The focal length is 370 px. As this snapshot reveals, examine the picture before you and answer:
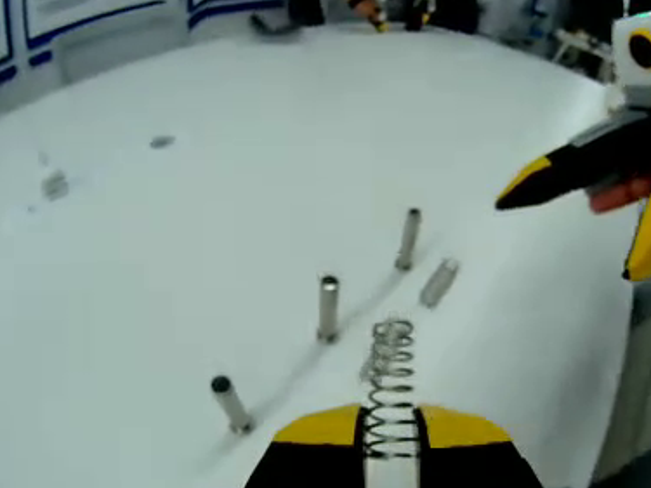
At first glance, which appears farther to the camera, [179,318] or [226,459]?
[179,318]

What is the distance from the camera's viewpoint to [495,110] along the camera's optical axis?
0.650 meters

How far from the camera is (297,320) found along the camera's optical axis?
0.894 feet

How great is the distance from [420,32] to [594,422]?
5.198ft

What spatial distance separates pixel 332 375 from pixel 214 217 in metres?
0.201

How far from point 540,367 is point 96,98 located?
2.903 ft

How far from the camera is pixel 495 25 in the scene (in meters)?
1.868

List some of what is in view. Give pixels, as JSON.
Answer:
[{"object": "spring", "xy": [384, 372]}]

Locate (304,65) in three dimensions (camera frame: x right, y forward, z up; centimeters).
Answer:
(-5.9, 78.7, 41.3)

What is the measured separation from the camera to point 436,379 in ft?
0.771

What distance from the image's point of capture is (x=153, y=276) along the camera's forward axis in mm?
296

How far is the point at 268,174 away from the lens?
0.418 meters

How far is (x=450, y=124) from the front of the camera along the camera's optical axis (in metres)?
0.566

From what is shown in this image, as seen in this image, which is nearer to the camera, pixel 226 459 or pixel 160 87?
pixel 226 459

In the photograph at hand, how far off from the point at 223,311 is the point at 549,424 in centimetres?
25.5

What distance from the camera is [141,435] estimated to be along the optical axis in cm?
19.6

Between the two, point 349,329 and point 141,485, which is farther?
point 349,329

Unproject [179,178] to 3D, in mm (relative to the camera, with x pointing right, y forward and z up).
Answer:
(-175, 409, 76)
